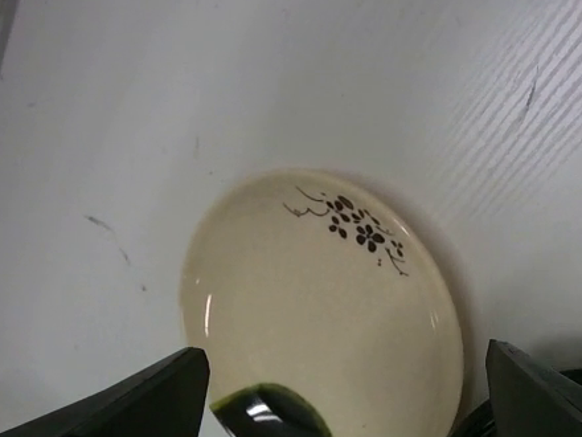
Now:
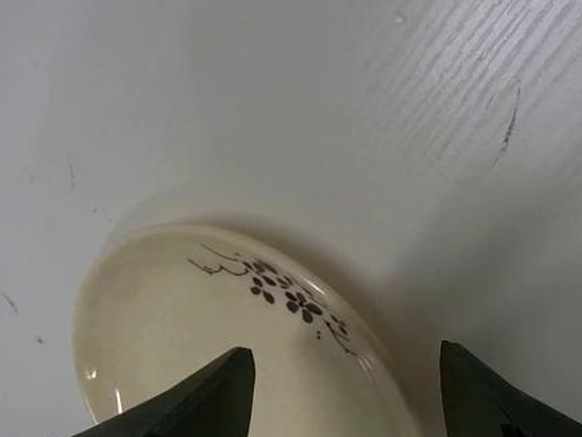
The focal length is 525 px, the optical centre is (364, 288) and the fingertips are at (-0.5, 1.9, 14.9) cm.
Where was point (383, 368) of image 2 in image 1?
[429, 285]
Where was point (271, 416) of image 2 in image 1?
[334, 337]
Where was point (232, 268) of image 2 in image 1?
[316, 209]
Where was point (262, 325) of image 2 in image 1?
[334, 257]
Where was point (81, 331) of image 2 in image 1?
[188, 267]
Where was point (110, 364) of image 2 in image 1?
[205, 297]
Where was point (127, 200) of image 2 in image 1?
[239, 162]
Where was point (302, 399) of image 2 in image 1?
[360, 320]
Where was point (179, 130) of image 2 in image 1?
[287, 107]
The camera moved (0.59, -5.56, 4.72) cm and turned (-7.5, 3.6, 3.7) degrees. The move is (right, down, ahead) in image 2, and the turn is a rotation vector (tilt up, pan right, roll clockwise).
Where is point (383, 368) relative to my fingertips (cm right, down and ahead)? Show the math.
In image 1: (429, 285)
Lens distortion: small
Corrected for the turn = (429, 285) rotated by (7.5, -3.6, -3.7) degrees = (394, 213)
Disparity in y = 213 − 368 = -155 px
Pixels from centre = 213 − 288 = -75 px
Depth = (focal length × move down − pixels from centre × move ahead) / disparity = (525 × (-5.56) − (-75) × 4.72) / (-155) = (-2919 − (-354)) / (-155) = -2565 / (-155) = 16.5 cm
Right of the camera = (x − centre x) × depth / focal length = (383 − 364) × 16.5 / 525 = 0.6 cm
Down from the camera = (y − centre y) × depth / focal length = (368 − 288) × 16.5 / 525 = 2.5 cm
From the fingertips = (right, down, depth) − fingertips = (0.6, 2.5, 16.5) − (-0.5, 1.9, 14.9) = (1.1, 0.6, 1.6) cm
Would closing now pinch that exact spot? maybe
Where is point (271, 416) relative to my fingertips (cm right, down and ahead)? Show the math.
In image 1: (334, 337)
Lens distortion: small
Corrected for the turn = (334, 337) rotated by (7.5, -3.6, -3.7) degrees = (302, 271)
Disparity in y = 271 − 416 = -145 px
Pixels from centre = 271 − 288 = -17 px
Depth = (focal length × move down − pixels from centre × move ahead) / disparity = (525 × (-5.56) − (-17) × 4.72) / (-145) = (-2919 − (-80.24)) / (-145) = -2838.76 / (-145) = 19.6 cm
Right of the camera = (x − centre x) × depth / focal length = (271 − 364) × 19.6 / 525 = -3.5 cm
Down from the camera = (y − centre y) × depth / focal length = (416 − 288) × 19.6 / 525 = 4.8 cm
From the fingertips = (right, down, depth) − fingertips = (-3.5, 4.8, 19.6) − (-0.5, 1.9, 14.9) = (-3.0, 2.9, 4.7) cm
Would closing now pinch that exact spot? no
